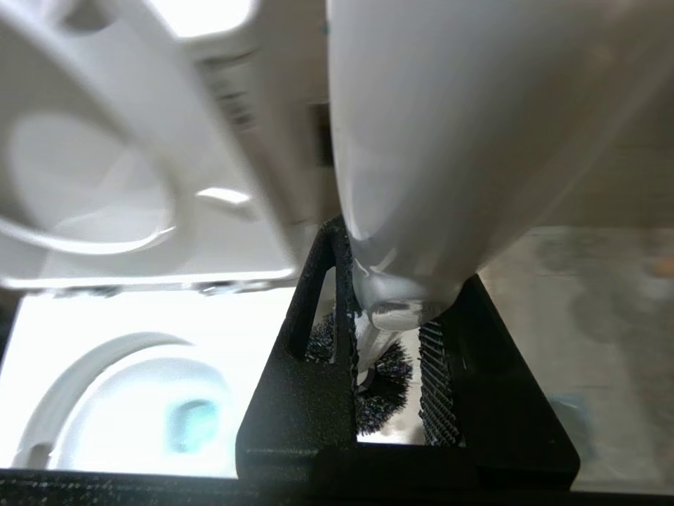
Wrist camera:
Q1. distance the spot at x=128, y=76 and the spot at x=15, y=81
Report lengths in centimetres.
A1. 10.3 centimeters

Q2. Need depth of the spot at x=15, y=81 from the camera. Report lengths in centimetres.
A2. 34.2 centimeters

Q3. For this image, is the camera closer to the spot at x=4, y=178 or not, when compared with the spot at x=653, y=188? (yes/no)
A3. yes

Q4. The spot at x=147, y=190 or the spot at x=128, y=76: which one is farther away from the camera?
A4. the spot at x=147, y=190

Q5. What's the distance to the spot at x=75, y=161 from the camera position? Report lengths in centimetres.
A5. 40.9 centimeters

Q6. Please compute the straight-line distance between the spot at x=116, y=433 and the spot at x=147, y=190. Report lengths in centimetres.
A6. 39.7 centimeters

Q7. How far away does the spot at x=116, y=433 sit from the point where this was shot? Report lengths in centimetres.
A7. 63.3 centimeters

